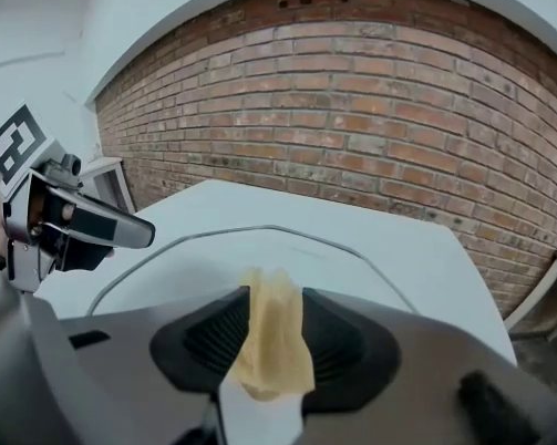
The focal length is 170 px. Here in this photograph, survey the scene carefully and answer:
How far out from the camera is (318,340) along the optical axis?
3.68 inches

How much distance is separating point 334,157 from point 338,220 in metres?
0.235

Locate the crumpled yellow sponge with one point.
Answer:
[274,344]

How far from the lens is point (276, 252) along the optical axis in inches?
11.78

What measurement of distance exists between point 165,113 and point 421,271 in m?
1.186

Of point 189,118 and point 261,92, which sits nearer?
point 261,92

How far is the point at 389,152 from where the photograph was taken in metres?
0.425

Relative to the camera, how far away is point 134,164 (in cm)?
105.9

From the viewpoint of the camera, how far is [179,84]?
571 mm

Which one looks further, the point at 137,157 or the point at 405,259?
the point at 137,157

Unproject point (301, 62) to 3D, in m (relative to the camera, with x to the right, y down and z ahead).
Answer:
(0.076, -0.491, 0.384)

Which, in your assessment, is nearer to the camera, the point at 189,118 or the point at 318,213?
the point at 318,213

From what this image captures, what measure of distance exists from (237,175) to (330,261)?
559mm

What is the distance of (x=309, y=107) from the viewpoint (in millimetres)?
451

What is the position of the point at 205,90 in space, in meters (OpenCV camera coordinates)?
(-0.308, -0.553, 0.545)

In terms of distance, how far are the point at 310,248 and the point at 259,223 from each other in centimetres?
13.0

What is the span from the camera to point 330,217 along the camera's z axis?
0.404 metres

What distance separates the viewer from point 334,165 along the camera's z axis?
0.514m
